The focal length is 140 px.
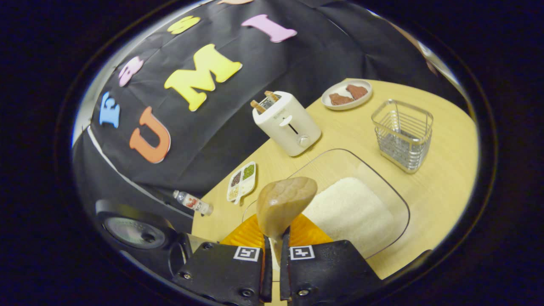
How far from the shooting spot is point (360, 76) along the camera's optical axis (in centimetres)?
58.1

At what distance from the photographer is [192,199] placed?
44.9 cm

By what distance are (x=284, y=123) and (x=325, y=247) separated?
299 mm

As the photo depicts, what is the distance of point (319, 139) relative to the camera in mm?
382

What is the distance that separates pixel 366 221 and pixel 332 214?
6.2cm

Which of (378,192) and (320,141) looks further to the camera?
(320,141)

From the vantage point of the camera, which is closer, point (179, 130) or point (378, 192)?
point (378, 192)

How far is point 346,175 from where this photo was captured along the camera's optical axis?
250mm

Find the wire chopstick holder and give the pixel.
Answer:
(401, 134)

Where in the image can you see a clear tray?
(382, 183)

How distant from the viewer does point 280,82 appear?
56.9cm

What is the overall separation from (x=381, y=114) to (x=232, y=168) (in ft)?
2.384

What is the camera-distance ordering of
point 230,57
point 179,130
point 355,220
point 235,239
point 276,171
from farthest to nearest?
point 179,130 → point 230,57 → point 276,171 → point 355,220 → point 235,239

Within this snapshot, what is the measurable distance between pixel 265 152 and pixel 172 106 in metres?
0.558

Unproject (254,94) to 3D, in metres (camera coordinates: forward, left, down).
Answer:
(0.580, 0.088, -0.331)

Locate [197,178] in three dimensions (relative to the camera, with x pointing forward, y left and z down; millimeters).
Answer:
(715, 450, 150)

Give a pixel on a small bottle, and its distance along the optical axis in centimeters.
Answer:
[194,202], 44.8 centimeters

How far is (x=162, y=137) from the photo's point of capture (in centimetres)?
55.9

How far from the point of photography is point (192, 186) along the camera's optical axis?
28.60 inches

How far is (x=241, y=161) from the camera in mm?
725

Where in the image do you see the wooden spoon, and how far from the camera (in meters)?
(284, 204), 0.075 meters
